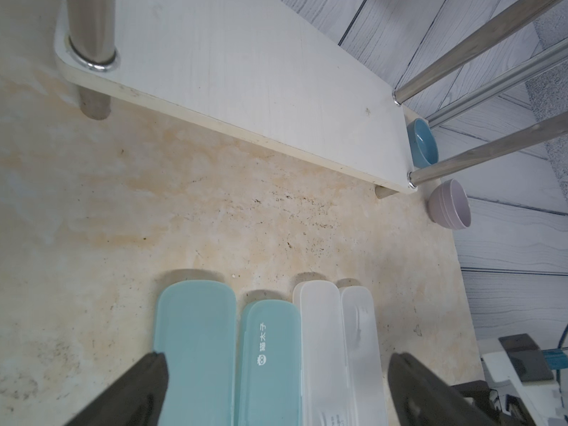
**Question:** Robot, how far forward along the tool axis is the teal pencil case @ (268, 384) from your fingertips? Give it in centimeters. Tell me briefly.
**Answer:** The teal pencil case @ (268, 384): 8.6 cm.

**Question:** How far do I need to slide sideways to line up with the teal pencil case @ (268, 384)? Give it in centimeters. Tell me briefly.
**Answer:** Something like 0.3 cm to the left.

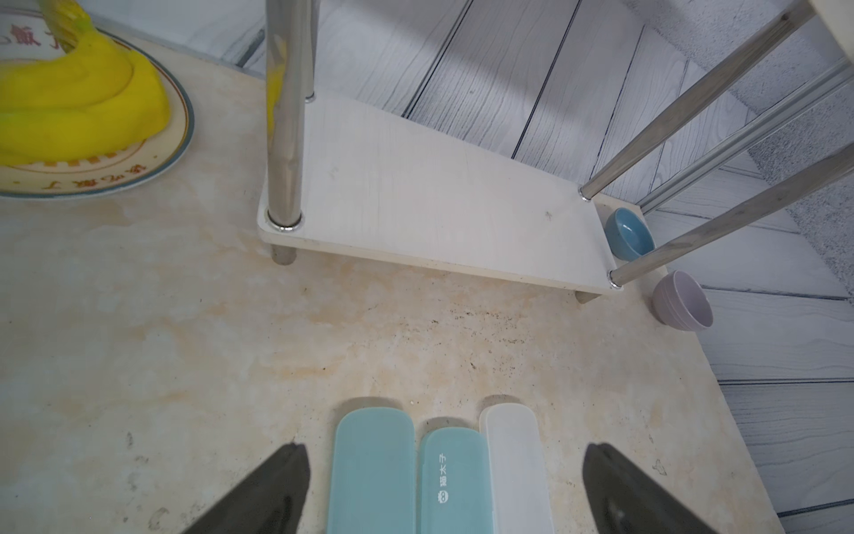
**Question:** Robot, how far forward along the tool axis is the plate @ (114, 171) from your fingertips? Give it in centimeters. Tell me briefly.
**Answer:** The plate: 21.9 cm.

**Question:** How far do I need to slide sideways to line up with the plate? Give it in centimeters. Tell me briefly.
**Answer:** Something like 28.9 cm to the left.

